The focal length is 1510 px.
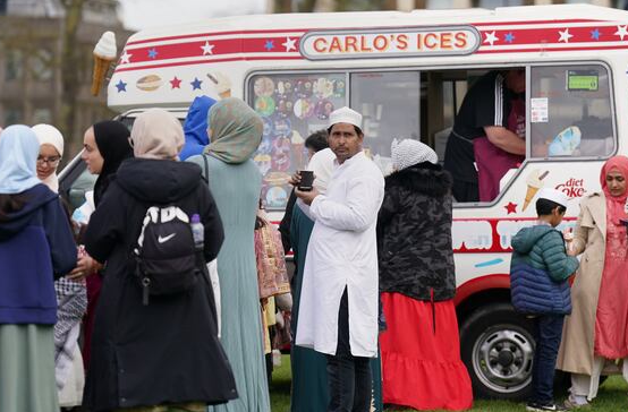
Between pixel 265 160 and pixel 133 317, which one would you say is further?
pixel 265 160

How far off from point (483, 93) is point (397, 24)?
0.84 m

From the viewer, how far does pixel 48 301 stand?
6.80 metres

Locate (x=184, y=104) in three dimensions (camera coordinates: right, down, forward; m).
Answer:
(-0.99, -0.78, 11.54)

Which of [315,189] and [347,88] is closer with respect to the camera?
[315,189]

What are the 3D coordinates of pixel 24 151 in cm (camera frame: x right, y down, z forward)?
(-130, -25, 675)

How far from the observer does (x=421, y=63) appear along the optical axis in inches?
444

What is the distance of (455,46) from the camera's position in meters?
11.2

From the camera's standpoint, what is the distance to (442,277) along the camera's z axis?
10547 mm

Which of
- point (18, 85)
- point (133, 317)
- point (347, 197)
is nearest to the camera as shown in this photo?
point (133, 317)

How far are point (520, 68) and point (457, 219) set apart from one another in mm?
1206

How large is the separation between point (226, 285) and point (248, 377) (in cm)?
52

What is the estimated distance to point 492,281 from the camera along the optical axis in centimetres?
1110

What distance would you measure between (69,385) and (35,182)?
1007mm

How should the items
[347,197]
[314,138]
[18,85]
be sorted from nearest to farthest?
[347,197], [314,138], [18,85]

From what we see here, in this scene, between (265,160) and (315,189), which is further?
(265,160)

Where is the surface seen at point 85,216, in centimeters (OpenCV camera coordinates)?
(-125, 6, 824)

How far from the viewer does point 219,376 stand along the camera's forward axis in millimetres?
6912

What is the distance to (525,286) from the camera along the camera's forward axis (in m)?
10.6

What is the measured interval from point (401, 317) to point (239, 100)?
9.98 feet

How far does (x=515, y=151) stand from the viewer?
11.2 meters

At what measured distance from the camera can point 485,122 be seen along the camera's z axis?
1137 centimetres

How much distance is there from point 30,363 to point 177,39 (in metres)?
5.26
